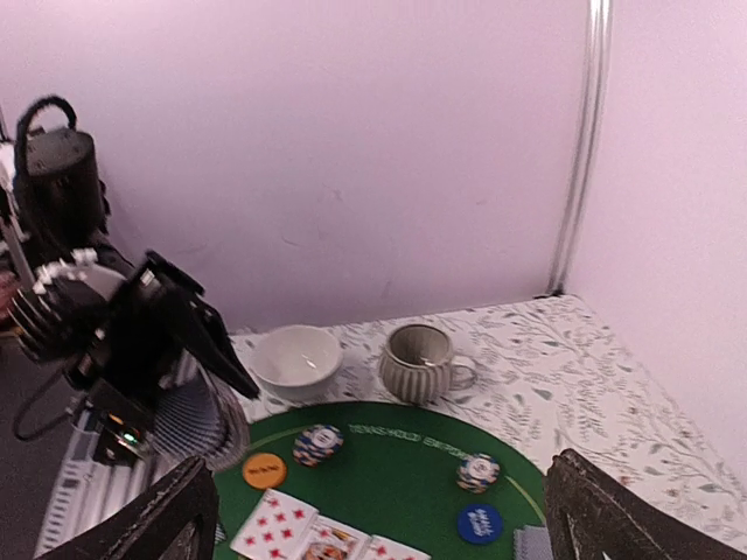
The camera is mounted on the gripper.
- For the orange disc at (265, 471) to end up at the blue disc at (479, 522), does it shift right or left?
- right
- Considering only up and down in the image, which one takes the gripper away from the blue disc at (479, 522)?
- up
